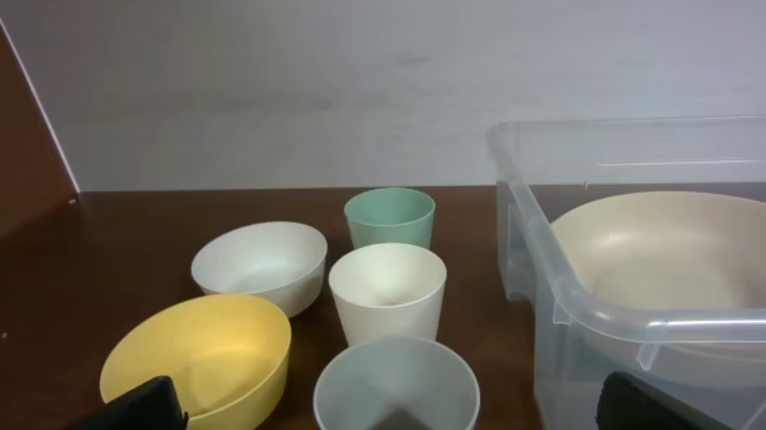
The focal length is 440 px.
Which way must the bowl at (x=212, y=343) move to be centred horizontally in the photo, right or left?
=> right
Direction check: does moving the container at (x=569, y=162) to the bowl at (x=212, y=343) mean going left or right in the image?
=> left
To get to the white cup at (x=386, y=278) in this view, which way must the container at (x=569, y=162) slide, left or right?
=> left
